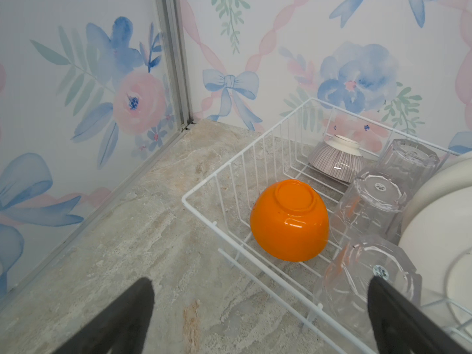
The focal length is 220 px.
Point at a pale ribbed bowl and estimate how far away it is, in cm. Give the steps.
Location: (336, 159)
Endpoints: (329, 175), (347, 138)
Size in the image = sqrt((347 - 329)^2 + (175 - 138)^2) = 41 px
True size ≈ 7.0 cm
Distance = focal length * true size / size in the image = 220 * 7.0 / 41 = 37.6 cm
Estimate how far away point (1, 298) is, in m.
0.28
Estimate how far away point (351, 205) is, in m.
0.29
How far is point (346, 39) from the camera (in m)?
0.42
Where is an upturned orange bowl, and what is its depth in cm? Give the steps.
Location: (288, 221)
Endpoints: (264, 250), (319, 195)
Size in the image = sqrt((319 - 264)^2 + (250 - 195)^2) = 78 px
True size ≈ 10.1 cm
Distance = focal length * true size / size in the image = 220 * 10.1 / 78 = 28.5 cm
